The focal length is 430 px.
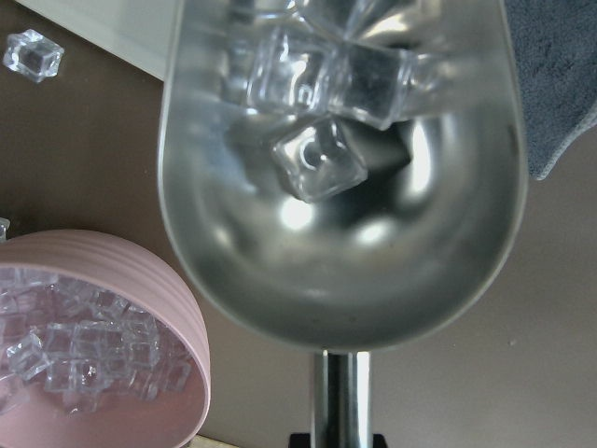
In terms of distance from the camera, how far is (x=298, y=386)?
431 millimetres

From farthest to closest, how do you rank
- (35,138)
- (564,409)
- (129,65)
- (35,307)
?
(564,409)
(35,307)
(35,138)
(129,65)

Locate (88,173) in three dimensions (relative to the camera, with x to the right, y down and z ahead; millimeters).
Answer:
(-153, -36, 312)

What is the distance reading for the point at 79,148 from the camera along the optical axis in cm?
30.3

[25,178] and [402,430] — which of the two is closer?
[25,178]

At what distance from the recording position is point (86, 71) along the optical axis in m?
0.275

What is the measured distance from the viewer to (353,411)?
116 millimetres

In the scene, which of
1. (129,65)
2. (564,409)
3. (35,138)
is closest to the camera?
(129,65)

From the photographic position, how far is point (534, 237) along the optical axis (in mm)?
335

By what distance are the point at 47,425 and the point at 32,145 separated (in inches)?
8.77

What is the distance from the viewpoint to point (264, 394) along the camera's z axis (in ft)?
1.435

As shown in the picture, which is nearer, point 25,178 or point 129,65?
point 129,65

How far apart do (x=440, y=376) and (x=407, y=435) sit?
9.8 centimetres

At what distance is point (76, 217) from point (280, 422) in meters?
0.294

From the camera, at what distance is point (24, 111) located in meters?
0.290

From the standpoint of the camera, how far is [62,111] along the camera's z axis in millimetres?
289

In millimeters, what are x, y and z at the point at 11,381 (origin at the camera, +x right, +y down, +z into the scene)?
(-222, 122, 331)

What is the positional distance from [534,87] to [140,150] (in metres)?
0.264

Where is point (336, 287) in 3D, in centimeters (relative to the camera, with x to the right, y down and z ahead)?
(1.7, 3.0, 20.0)

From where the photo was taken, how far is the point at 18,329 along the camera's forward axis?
1.087 ft

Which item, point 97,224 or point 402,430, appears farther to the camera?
point 402,430

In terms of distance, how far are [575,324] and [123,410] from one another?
0.401 metres
